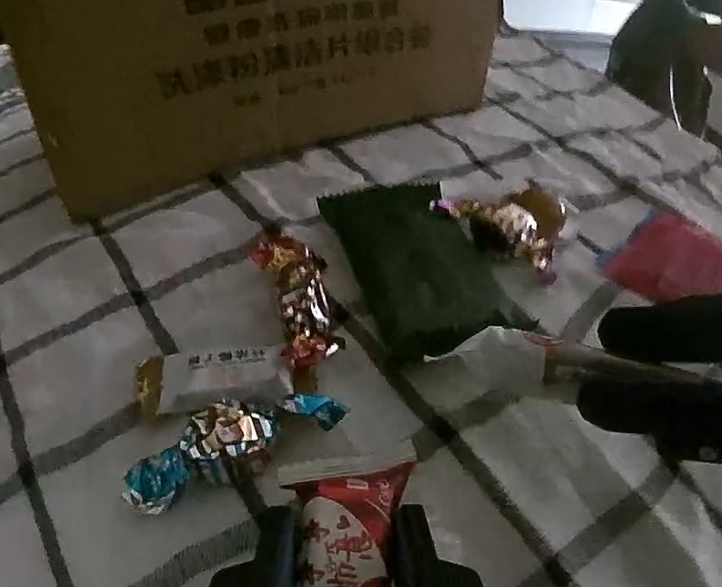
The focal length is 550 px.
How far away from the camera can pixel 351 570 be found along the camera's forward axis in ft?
0.327

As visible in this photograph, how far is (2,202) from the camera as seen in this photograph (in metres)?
0.240

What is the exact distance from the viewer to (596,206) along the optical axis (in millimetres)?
238

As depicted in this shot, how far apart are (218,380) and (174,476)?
3.2cm

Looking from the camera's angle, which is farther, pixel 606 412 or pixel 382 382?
pixel 382 382

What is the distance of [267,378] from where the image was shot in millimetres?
153

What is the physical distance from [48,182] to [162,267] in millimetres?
112

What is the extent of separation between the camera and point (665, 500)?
13.7cm

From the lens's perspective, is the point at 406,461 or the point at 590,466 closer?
the point at 406,461

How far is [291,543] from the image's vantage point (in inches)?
3.97

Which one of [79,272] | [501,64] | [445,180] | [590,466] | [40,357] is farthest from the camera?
[501,64]

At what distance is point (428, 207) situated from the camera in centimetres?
21.4

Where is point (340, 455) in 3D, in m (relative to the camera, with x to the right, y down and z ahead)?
(-0.006, 0.045, 0.147)

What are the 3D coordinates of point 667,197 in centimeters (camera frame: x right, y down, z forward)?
(15.6, -5.5, 24.5)

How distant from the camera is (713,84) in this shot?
1.616 ft

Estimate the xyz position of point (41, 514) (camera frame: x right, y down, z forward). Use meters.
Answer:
(-0.094, 0.061, 0.129)

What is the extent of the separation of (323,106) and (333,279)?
98 millimetres

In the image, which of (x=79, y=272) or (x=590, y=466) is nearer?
(x=590, y=466)

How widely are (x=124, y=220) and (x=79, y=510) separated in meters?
0.132

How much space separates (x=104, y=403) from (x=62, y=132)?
0.110 metres

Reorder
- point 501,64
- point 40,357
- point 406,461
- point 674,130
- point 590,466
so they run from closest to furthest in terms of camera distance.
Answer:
point 406,461 → point 590,466 → point 40,357 → point 674,130 → point 501,64

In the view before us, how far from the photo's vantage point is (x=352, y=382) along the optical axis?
0.164m

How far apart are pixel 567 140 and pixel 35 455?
291 mm
